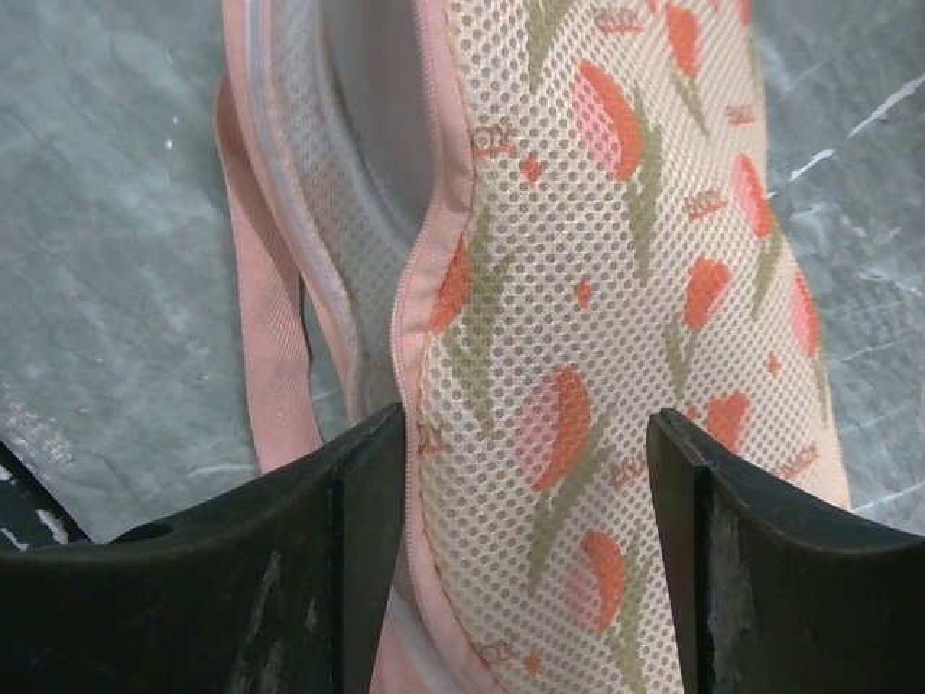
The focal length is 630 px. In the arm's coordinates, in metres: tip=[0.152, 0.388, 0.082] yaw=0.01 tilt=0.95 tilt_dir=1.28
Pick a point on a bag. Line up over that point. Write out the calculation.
Bag: at (495, 155)
Spot straight below the gripper: (530, 422)
Offset right in the picture ≈ -0.011 m
Offset up in the picture ≈ 0.060 m
Picture right, in the arm's axes = (cos(yaw), sin(yaw)) = (cos(0.01), sin(0.01)) = (1.000, 0.010)
Picture up, in the arm's axes = (-sin(yaw), cos(yaw)) = (-0.010, 1.000)
Move = offset right · picture right + offset up · picture up = -0.011 · (1.000, 0.010) + 0.060 · (-0.010, 1.000) = (-0.012, 0.060) m
Goal = tip + move = (0.152, 0.388) + (-0.012, 0.060) = (0.140, 0.448) m
Distance to move = √((-0.012)² + 0.060²) = 0.061 m
Lined up to begin with (within 0.02 m)? 0.061 ≥ 0.02, so no
